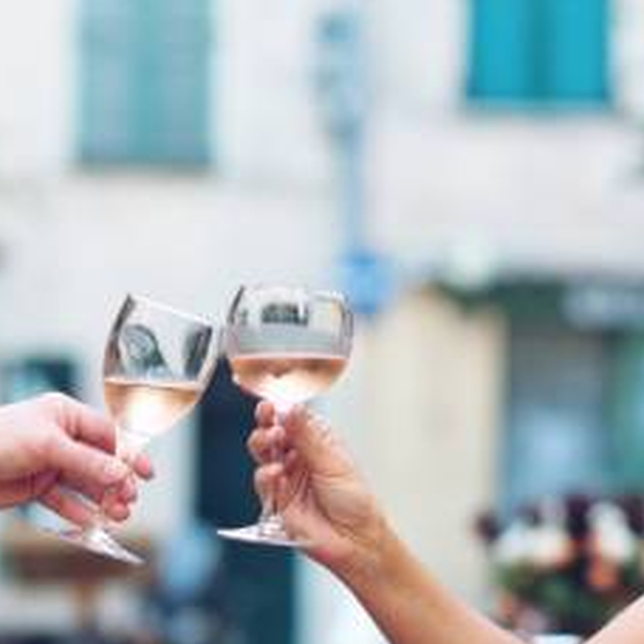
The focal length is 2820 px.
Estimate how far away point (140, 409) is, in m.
2.734
